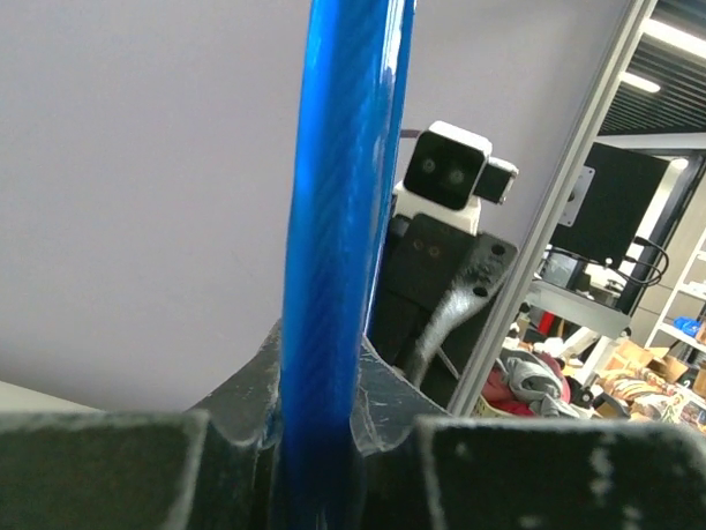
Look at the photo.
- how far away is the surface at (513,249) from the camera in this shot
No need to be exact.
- From the viewpoint of this photo, the surface at (513,249) is 27 centimeters away.
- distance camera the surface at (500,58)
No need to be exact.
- The surface at (500,58) appears at a camera distance of 76 centimeters.
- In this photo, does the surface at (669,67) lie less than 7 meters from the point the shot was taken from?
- Yes.
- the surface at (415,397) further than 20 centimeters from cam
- No.
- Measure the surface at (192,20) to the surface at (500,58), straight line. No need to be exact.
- The straight-line distance between the surface at (192,20) and the surface at (500,58) is 46 centimeters.
